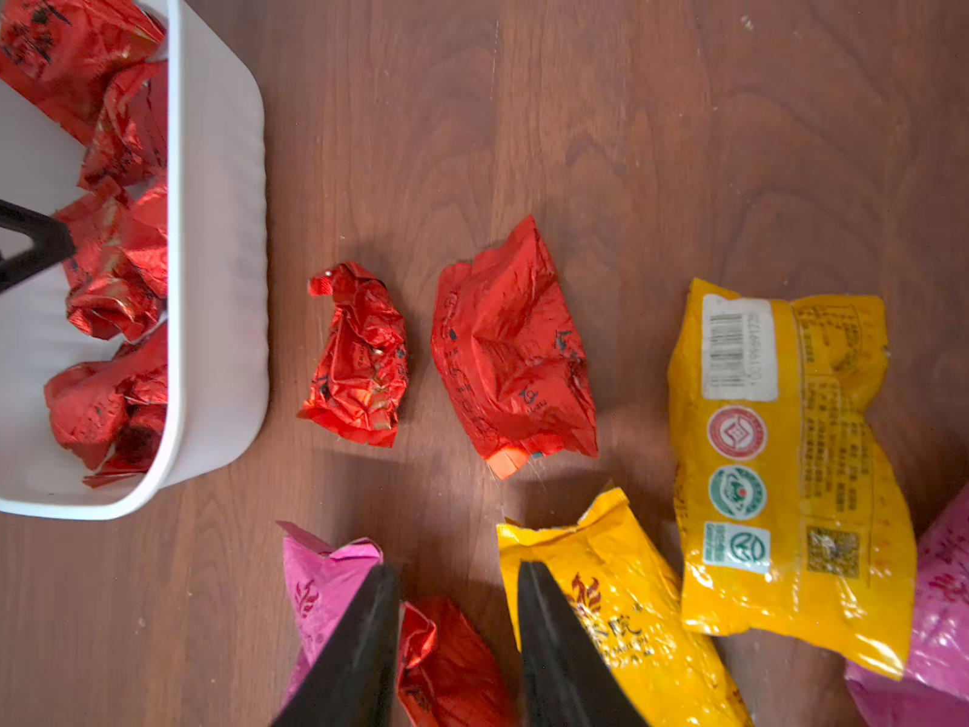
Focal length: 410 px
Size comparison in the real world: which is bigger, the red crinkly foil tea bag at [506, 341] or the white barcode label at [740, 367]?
The red crinkly foil tea bag
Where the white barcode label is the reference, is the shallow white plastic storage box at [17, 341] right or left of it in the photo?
Left
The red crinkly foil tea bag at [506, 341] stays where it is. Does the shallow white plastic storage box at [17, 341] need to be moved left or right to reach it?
Right
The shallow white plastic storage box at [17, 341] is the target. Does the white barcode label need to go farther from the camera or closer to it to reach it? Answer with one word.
Farther
